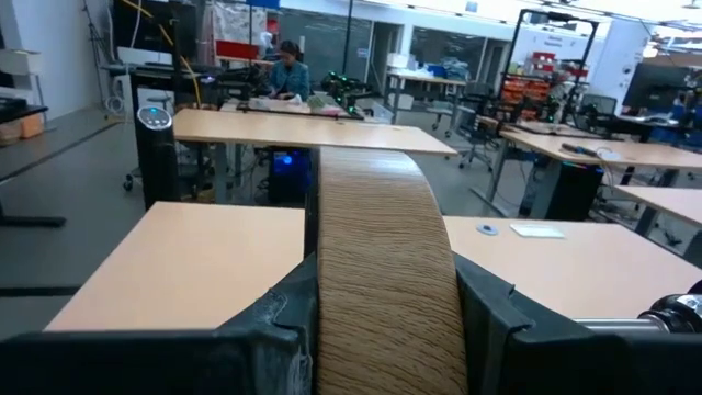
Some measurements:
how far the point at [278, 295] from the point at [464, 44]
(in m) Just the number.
5.69
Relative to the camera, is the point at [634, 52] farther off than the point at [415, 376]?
yep
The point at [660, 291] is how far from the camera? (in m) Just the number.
1.01
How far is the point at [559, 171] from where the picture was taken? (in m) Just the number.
2.88
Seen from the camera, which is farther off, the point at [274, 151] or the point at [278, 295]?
point at [274, 151]
